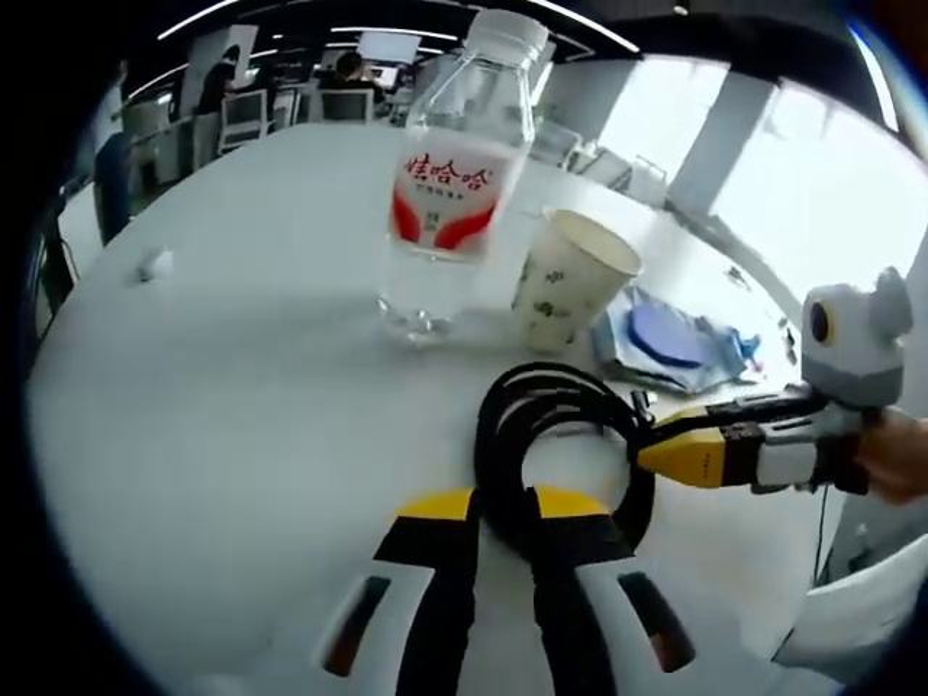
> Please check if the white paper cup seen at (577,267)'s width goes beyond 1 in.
Yes.
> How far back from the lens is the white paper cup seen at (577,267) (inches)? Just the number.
5.9
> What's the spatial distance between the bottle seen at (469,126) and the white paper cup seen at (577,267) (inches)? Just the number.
3.4
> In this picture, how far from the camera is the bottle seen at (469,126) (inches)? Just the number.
3.7
